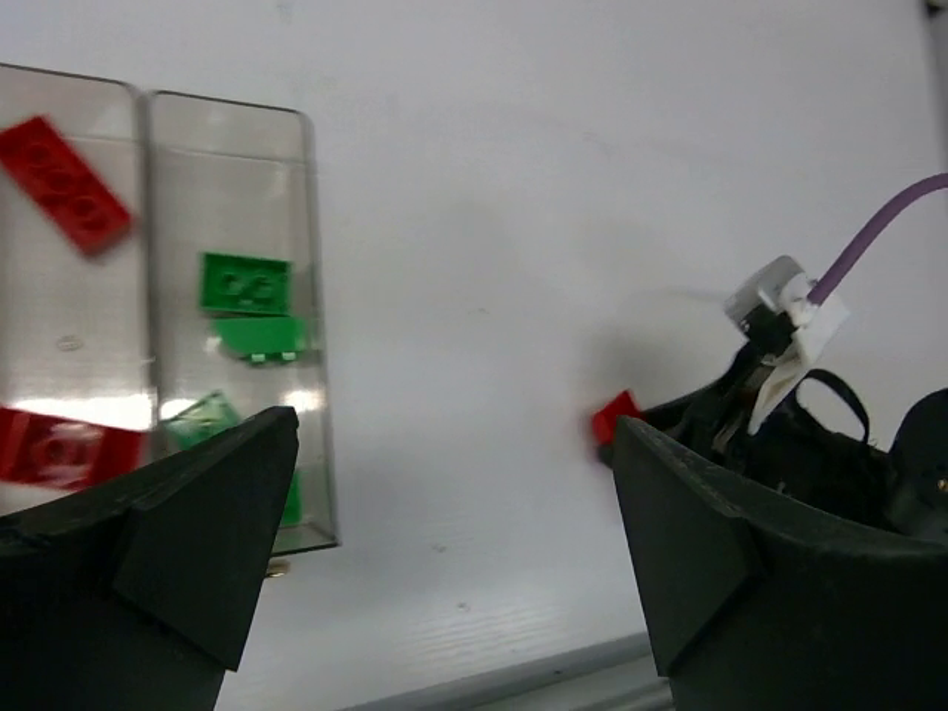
**Question:** To drag the red lego at x=37, y=159 away from the green lego at x=239, y=285, should I pull it rightward in the picture?
A) yes
B) no
**Answer:** B)

**Question:** After an up-down flip of the picture, where would the green lego at x=239, y=285 sit relative to the red lego at x=37, y=159: left or right?
A) right
B) left
**Answer:** A)

